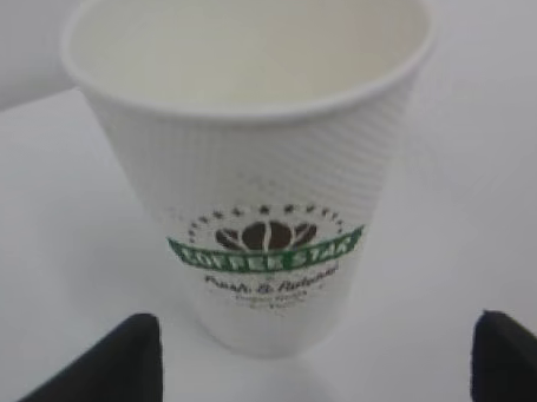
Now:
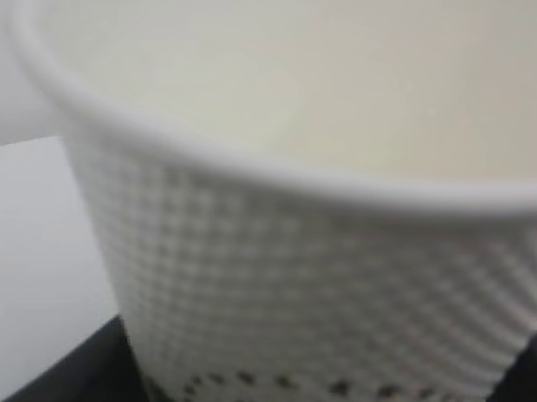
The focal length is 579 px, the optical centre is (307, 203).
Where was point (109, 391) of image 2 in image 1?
on the gripper
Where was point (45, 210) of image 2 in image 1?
[97, 152]
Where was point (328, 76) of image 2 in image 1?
[269, 46]
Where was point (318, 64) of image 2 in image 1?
[261, 39]
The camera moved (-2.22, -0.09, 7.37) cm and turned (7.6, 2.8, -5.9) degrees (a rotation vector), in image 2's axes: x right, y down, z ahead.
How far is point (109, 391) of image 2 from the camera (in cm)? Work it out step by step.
In image 1: it moves with the camera, so can't triangulate
Estimated depth ≈ 9.8 cm
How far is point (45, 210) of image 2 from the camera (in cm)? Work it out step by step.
In image 1: (97, 152)
Lens distortion: small
Without the rotation = (97, 152) rotated by (-7.6, -2.8, 5.9) degrees = (68, 206)
Disparity in x = 68 − 45 = 23 px
Pixels from centre = 68 − 307 = -239 px
Depth = (focal length × move right − pixels from centre × move ahead) ÷ disparity = (579 × (-2.22) − (-239) × 7.37) ÷ 23 = (-1285.38 − (-1761.43)) ÷ 23 = 476.05 ÷ 23 = 20.7 cm
